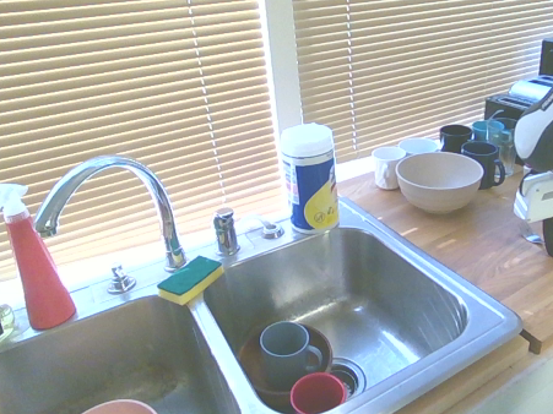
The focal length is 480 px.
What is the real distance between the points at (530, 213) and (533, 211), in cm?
0.8
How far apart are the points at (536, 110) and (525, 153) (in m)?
0.065
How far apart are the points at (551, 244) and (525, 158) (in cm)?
26.0
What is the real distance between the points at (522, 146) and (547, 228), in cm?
24.7
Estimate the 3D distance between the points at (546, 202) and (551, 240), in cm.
9.5
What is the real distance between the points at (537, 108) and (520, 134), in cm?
4.9
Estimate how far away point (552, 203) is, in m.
0.827
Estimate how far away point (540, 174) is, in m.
0.813
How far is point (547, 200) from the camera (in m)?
0.820
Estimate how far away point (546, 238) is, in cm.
88.4
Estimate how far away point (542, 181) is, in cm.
80.4
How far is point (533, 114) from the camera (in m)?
0.682
